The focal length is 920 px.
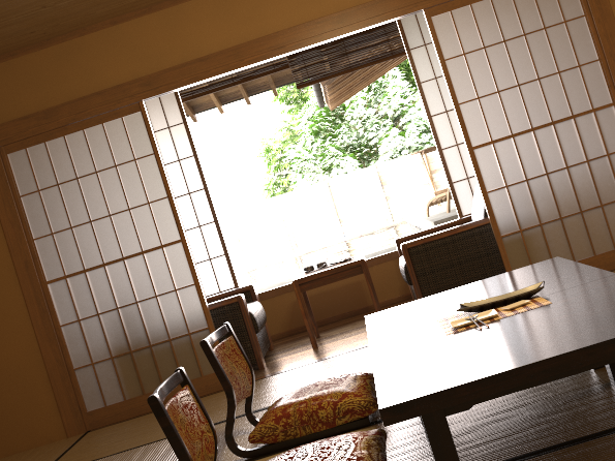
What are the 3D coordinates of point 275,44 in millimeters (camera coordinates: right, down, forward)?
(-205, -1185, 5811)

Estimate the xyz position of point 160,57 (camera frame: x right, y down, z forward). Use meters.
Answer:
(-0.95, -1.12, 5.86)

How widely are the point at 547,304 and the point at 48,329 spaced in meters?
3.67

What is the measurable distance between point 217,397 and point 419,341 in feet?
8.45

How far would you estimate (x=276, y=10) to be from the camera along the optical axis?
5821 mm

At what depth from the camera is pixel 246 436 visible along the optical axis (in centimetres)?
441

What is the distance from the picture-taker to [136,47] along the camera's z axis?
5.87m

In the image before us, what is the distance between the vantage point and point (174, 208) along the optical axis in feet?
19.4

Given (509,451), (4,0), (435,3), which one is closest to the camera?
(509,451)

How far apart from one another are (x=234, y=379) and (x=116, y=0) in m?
2.59

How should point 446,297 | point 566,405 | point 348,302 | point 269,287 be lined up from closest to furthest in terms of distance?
point 566,405 < point 446,297 < point 348,302 < point 269,287

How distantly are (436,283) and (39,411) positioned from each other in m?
2.74

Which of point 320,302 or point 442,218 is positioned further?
point 442,218

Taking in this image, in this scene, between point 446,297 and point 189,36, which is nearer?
point 446,297

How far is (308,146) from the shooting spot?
19199 millimetres

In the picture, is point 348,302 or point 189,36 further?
point 348,302

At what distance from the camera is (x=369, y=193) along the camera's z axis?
13.6 meters

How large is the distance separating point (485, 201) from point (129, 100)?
2.37 m

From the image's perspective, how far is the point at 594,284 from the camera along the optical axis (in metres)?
3.45

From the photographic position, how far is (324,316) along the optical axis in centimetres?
757

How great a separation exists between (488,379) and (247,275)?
9428mm

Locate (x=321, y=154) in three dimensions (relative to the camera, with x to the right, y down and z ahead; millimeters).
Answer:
(281, -1481, 17795)

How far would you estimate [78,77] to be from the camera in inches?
232
